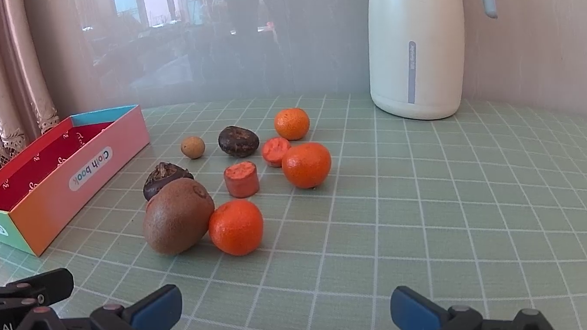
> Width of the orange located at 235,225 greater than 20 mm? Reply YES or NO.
YES
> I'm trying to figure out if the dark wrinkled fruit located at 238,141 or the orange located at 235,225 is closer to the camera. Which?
The orange
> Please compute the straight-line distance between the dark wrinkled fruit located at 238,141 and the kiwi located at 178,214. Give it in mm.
149 mm
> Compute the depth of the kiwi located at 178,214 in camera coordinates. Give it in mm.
219 mm
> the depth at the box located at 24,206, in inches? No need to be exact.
9 in
